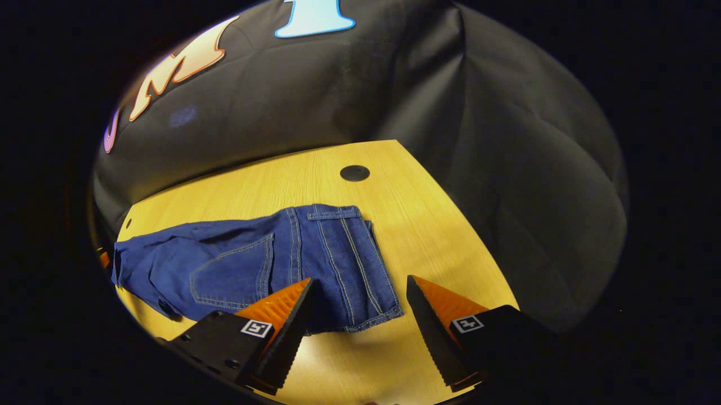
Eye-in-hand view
Please tell me the depth of the table at (x=428, y=224) as seen from the camera. Roughly is fine.
22 cm

Could you estimate how far the point at (x=338, y=159) is from the camera? Roughly is fine.
34 cm

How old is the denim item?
Can't tell from the photo.

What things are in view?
Denim garment, table, black cloth, letters, gripper jaws.

Of the point at (x=303, y=135) and the point at (x=394, y=181), is the latter farther from the camera? Return a boolean.
false

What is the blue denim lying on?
Table

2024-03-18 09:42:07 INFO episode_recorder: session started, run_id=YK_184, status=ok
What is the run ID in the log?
The run ID is YK_184.

